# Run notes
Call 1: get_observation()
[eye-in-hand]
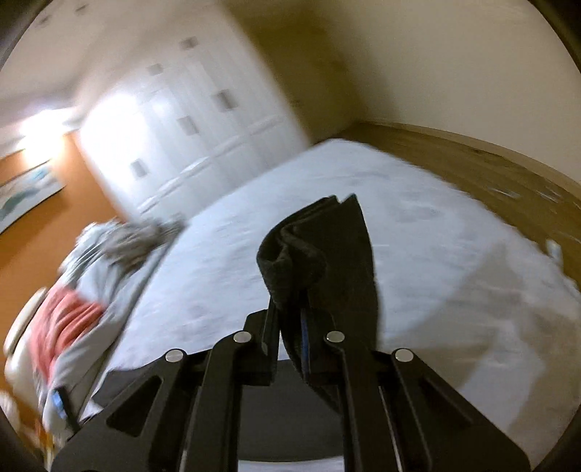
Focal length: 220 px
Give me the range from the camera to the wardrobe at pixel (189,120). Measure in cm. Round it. 186
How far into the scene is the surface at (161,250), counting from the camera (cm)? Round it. 124
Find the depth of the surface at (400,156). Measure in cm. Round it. 183
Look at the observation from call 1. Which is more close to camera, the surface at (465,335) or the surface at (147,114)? surface at (465,335)
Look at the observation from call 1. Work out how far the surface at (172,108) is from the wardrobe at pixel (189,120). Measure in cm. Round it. 25
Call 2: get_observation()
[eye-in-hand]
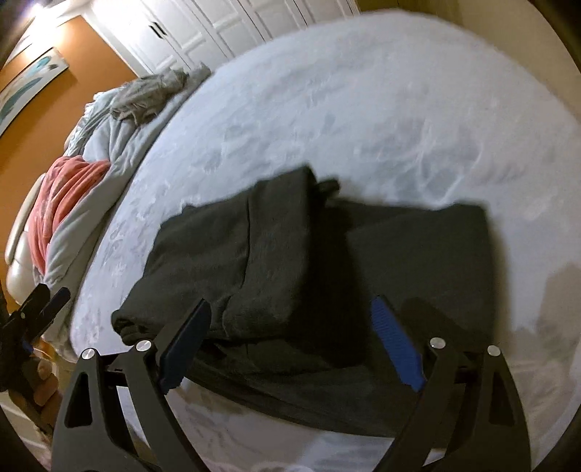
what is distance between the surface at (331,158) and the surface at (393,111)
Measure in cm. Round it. 12
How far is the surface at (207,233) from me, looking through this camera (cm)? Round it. 22
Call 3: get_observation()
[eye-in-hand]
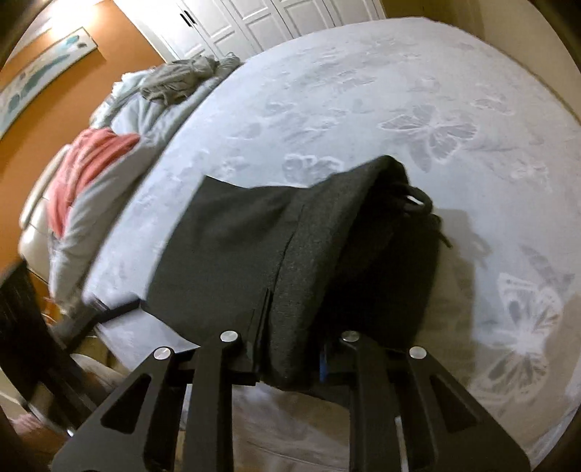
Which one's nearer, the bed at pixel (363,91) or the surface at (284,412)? surface at (284,412)
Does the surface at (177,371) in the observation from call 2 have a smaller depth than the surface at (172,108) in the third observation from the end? yep
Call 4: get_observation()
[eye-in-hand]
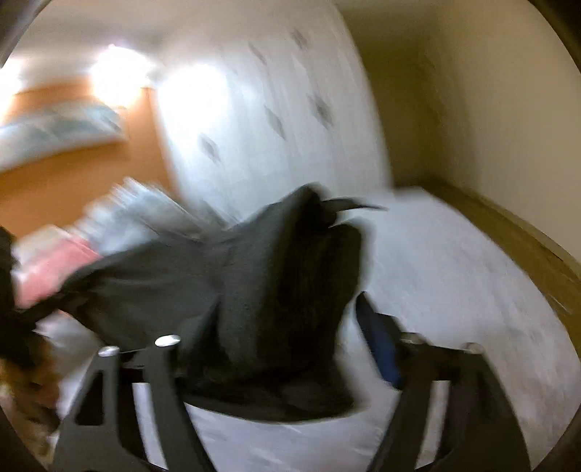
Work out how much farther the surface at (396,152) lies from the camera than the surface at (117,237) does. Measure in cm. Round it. 228
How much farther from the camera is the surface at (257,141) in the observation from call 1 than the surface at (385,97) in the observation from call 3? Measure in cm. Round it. 172
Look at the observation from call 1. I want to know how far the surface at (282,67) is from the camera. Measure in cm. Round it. 311
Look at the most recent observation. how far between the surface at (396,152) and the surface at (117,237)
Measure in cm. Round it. 396
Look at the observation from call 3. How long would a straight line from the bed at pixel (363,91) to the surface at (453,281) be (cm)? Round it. 37
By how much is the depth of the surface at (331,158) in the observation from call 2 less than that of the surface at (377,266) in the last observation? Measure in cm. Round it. 39
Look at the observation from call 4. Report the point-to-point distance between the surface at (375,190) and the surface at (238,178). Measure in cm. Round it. 140
